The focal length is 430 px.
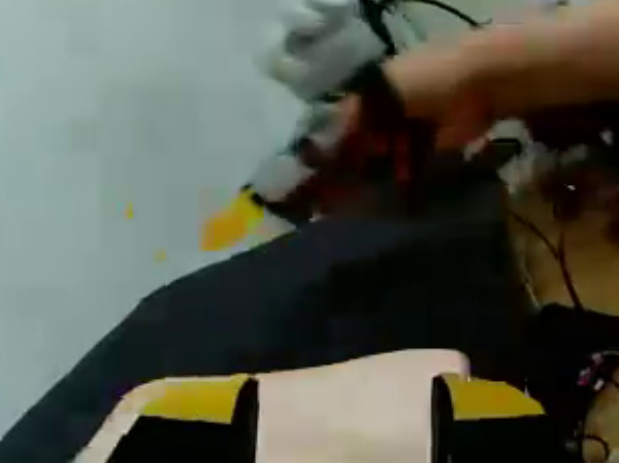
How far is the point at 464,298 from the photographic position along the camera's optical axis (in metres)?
0.29

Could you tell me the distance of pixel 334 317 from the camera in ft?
1.19

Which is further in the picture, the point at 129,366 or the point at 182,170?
the point at 182,170

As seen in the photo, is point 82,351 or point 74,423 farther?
point 82,351

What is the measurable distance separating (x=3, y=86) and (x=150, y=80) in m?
0.44

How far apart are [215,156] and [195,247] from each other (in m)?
0.30

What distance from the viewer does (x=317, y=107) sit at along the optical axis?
262mm

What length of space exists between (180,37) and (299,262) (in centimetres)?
99.9

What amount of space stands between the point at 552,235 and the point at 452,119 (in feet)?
5.24

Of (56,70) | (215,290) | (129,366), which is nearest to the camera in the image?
(129,366)

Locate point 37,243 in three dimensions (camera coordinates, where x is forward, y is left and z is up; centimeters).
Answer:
(68.0, 49.7, -3.5)

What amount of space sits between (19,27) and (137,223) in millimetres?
539

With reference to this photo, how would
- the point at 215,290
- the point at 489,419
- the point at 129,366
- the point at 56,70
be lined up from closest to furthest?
the point at 489,419 → the point at 129,366 → the point at 215,290 → the point at 56,70

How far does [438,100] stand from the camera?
0.26 meters

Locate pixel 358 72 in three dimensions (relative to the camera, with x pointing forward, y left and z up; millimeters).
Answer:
(256, -30, 99)

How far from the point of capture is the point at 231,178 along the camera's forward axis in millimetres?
1209

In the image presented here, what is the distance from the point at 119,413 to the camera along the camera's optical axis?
36.4 cm

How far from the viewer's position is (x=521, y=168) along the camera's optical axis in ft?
6.89

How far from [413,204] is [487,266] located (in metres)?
0.20

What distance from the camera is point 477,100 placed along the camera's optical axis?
0.863 ft

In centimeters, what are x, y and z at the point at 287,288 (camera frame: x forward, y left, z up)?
(48.7, 2.6, -6.5)

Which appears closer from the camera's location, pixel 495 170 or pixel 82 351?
pixel 495 170

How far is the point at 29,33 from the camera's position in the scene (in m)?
0.76
